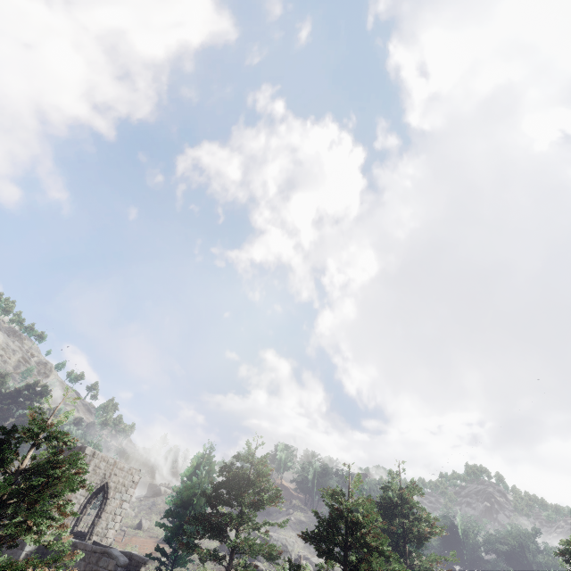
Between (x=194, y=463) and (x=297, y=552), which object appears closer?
(x=194, y=463)

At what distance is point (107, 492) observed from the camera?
67.7 ft

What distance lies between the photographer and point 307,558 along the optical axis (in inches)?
1816

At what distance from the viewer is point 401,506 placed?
18.7m

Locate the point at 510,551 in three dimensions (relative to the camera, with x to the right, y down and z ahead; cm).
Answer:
(3864, 4568, 4897)

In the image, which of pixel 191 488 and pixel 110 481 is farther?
pixel 191 488

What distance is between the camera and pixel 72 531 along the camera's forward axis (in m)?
21.6

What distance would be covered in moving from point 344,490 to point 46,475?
74.3 metres

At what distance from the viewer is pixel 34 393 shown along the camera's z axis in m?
45.7

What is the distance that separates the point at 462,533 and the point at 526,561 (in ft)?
34.7

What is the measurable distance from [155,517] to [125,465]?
2027 inches

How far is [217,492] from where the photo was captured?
62.8 feet

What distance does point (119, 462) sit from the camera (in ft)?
71.2

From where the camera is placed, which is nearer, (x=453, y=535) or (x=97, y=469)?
(x=97, y=469)

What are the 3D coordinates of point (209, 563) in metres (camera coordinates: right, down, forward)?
(-9.05, 32.98, 33.88)

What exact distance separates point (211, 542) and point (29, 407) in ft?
156

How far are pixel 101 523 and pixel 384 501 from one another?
1981 centimetres

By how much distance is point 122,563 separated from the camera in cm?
1492

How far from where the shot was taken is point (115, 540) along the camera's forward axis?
4003cm

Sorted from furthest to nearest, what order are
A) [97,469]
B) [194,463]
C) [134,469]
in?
[194,463] > [134,469] > [97,469]

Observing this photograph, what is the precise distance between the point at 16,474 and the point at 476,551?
2675 inches

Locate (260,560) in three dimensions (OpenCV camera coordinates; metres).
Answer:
(-3.38, 37.90, 39.31)

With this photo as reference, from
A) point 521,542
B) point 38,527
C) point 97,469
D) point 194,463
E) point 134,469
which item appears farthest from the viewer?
point 521,542
